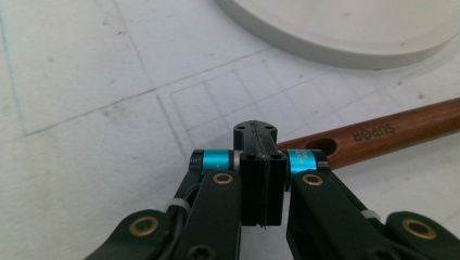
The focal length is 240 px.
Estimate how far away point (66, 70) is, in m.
0.132
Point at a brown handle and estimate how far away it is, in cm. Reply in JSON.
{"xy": [355, 143], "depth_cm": 9.3}
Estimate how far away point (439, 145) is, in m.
0.131
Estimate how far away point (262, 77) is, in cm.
14.0
